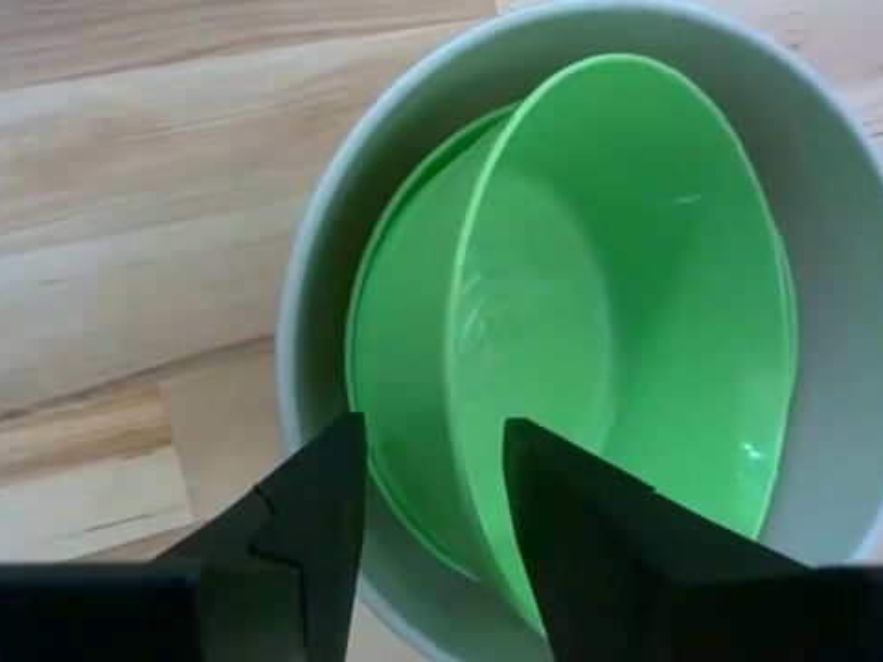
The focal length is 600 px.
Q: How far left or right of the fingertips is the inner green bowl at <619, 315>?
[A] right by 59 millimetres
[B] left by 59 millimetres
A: [A] right by 59 millimetres
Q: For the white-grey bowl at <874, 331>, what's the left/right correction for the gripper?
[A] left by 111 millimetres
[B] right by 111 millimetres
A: [B] right by 111 millimetres
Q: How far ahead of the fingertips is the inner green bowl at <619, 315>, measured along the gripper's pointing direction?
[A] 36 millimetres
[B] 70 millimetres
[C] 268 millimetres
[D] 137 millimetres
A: [B] 70 millimetres
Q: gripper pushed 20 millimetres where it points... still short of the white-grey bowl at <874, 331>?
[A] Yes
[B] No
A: [A] Yes
